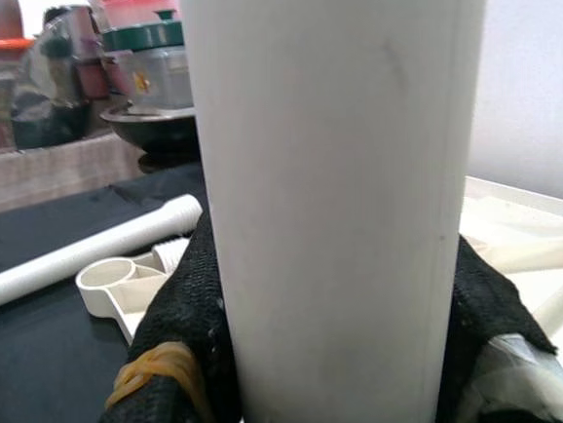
| depth to the spot at x=86, y=314 (cm) | 37.1 |
| depth at the spot at x=93, y=343 (cm) | 33.9 |
| the spot at x=51, y=396 z-depth (cm) | 29.6 |
